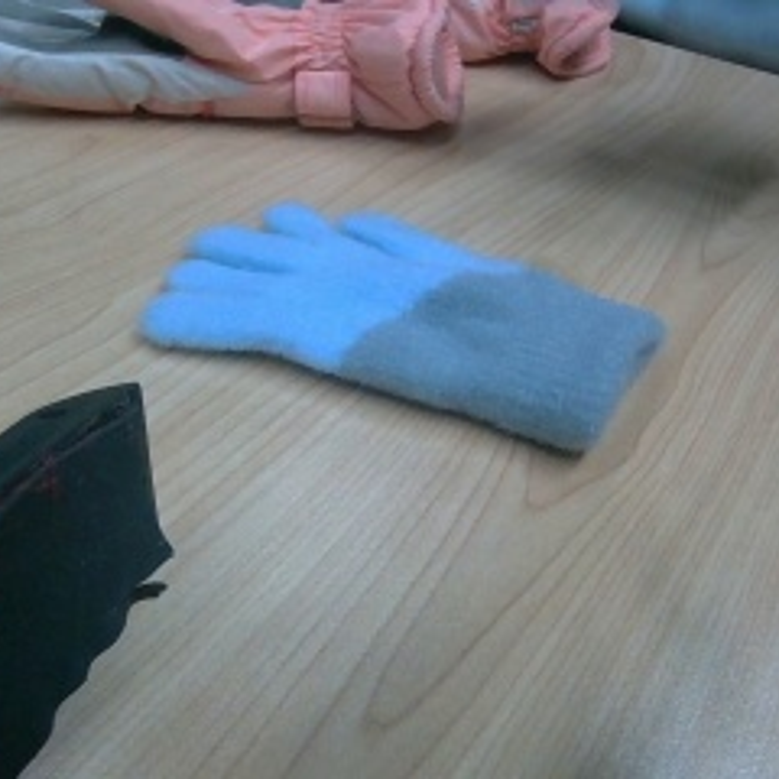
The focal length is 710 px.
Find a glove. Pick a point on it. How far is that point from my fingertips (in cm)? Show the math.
Where the fingertips would meet: at (491, 436), depth: about 11.4 cm
Glove: at (443, 326), depth: about 18.3 cm
Forward = object depth - fingertip depth = 18.3 - 11.4 = 6.9 cm
Right of the fingertips: about -0.7 cm
Down from the fingertips: about -2.4 cm
Straight-line distance = sqrt(forward^2 + right^2 + down^2) = sqrt(6.9^2 + (-0.7)^2 + (-2.4)^2) = 7.3 cm
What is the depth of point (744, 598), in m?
0.146
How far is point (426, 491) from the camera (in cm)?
15.9
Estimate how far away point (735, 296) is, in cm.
23.0
